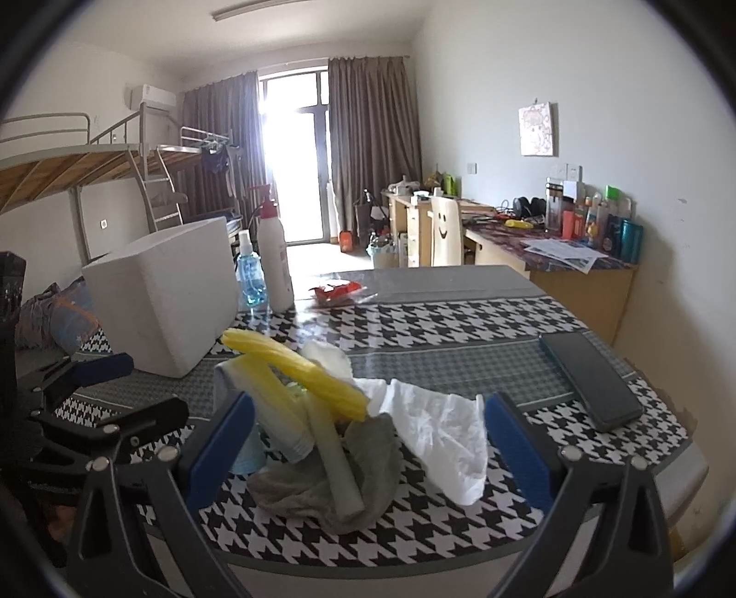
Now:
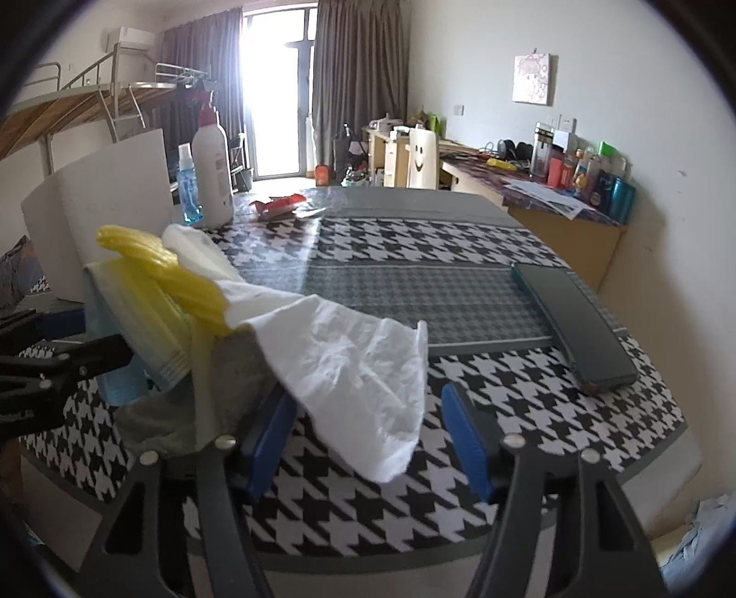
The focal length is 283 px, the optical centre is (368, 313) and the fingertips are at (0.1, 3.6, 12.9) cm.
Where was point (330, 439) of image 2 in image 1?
[437, 482]
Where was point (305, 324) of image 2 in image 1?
[401, 407]
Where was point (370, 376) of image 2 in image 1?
[447, 437]
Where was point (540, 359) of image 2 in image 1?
[565, 411]
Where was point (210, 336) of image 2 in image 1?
[330, 417]
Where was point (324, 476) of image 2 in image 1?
[426, 508]
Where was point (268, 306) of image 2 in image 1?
[382, 400]
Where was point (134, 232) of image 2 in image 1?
[267, 340]
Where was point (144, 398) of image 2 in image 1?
[270, 467]
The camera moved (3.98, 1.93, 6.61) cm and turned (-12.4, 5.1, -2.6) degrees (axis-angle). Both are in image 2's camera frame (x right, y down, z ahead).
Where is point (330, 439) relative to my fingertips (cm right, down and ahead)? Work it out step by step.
In image 1: (437, 482)
Lens distortion: too large to triangulate
Depth ≈ 11.1 cm
Right of the camera ≈ -1.6 cm
Down from the camera ≈ 5.3 cm
Offset = (right, down, depth) − fingertips = (-1.6, 5.3, 11.1) − (0.1, 3.6, 12.9) = (-1.7, 1.7, -1.8) cm
Between the fingers? maybe
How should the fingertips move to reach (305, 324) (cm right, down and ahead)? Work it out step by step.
In image 1: (401, 407)
Lens distortion: small
Without the rotation = (401, 407) rotated by (12.4, -5.1, 2.6) degrees = (372, 343)
Disparity in x = 372 − 305 = 67 px
Pixels from centre = 372 − 368 = 4 px
Depth = (focal length × move right − pixels from centre × move ahead) / disparity = (283 × 3.98 − 4 × 6.61) / 67 = (1126.34 − 26.44) / 67 = 1099.9 / 67 = 16.4 cm
Right of the camera ≈ -3.8 cm
Down from the camera ≈ 0.6 cm
Offset = (right, down, depth) − fingertips = (-3.8, 0.6, 16.4) − (0.1, 3.6, 12.9) = (-3.9, -3.0, 3.5) cm
Between the fingers? no
